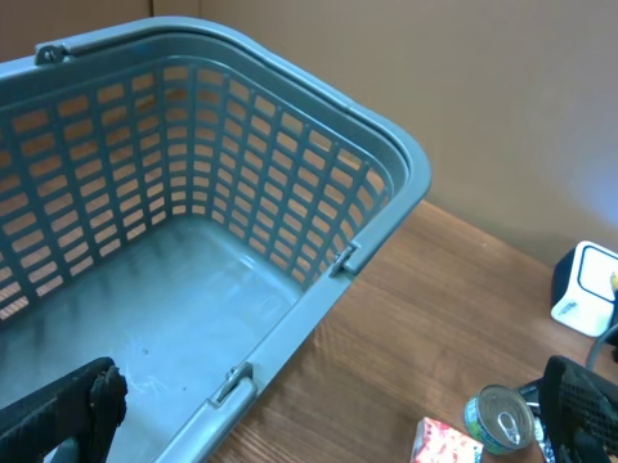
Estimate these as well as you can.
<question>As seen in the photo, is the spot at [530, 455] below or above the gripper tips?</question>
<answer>below</answer>
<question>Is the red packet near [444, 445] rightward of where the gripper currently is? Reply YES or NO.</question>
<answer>YES</answer>
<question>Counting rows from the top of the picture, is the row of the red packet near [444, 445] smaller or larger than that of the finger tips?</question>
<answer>larger</answer>
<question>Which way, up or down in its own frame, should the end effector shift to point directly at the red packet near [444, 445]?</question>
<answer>down</answer>
